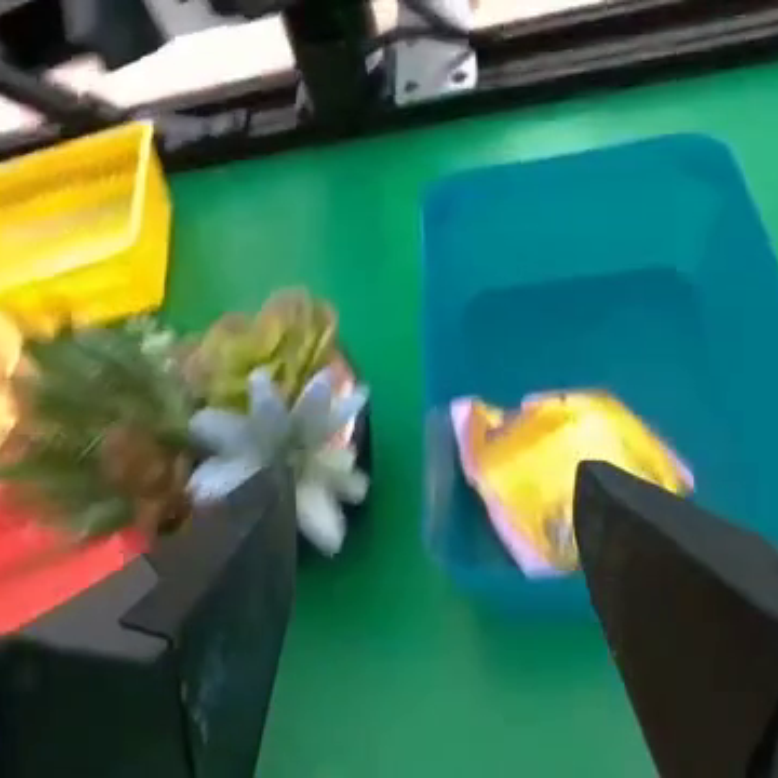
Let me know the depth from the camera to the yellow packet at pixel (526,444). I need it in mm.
269 millimeters from the camera.
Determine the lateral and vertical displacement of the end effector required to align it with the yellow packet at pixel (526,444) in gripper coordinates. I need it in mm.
It's 51 millimeters right and 60 millimeters down.
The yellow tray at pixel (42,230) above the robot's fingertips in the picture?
Yes.
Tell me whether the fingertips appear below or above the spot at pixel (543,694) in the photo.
The fingertips appear above the spot at pixel (543,694) in the photo.
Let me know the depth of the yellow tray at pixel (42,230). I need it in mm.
454 millimeters from the camera.
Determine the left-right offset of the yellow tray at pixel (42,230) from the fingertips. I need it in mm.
About 221 millimeters left, I think.
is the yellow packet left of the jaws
No
